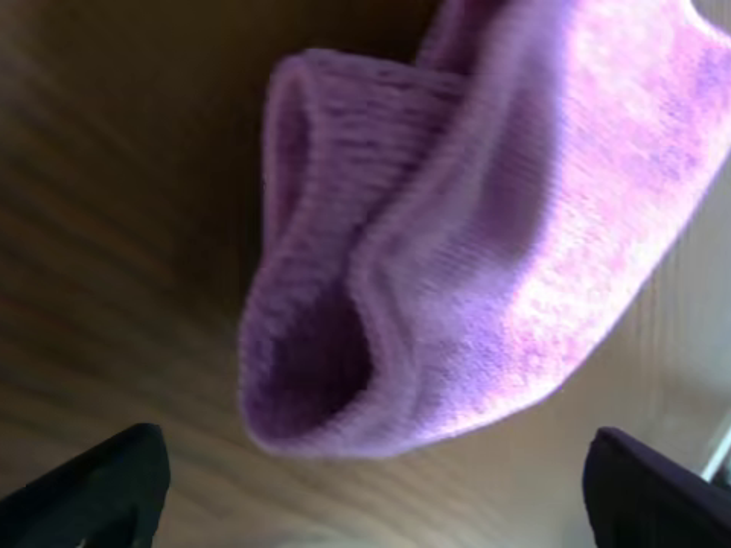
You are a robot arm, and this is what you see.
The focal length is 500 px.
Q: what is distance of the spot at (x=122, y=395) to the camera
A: 112 mm
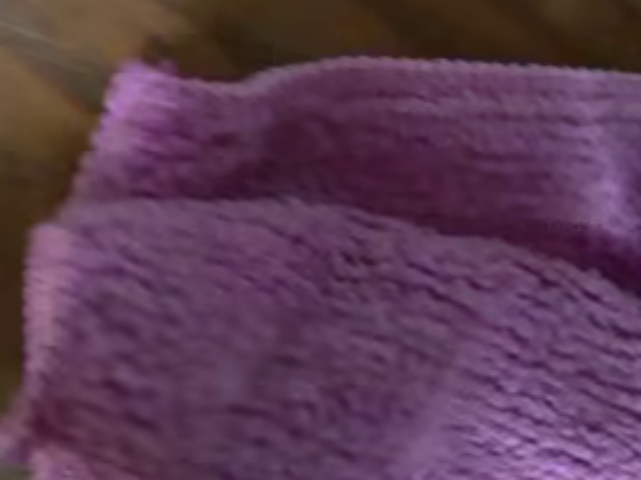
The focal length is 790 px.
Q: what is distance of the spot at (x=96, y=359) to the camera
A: 104 mm
